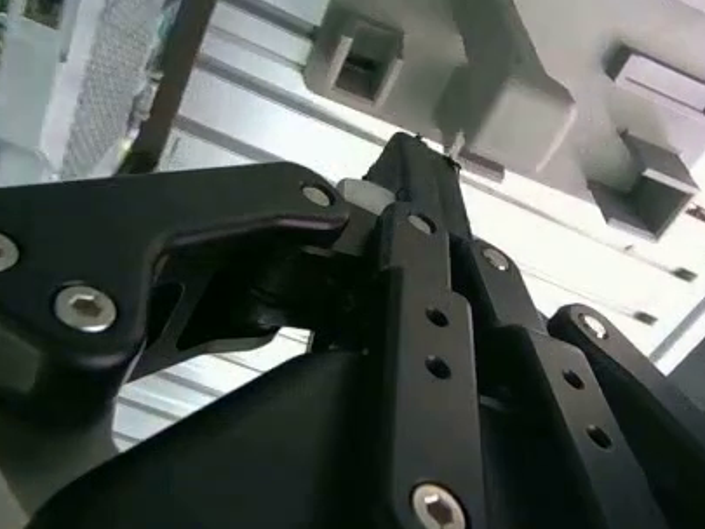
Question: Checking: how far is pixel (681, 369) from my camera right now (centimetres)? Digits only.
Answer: 158

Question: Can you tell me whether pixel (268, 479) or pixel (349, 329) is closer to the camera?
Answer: pixel (268, 479)

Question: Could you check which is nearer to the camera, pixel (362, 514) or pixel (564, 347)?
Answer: pixel (362, 514)

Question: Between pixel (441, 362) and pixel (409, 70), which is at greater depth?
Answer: pixel (409, 70)

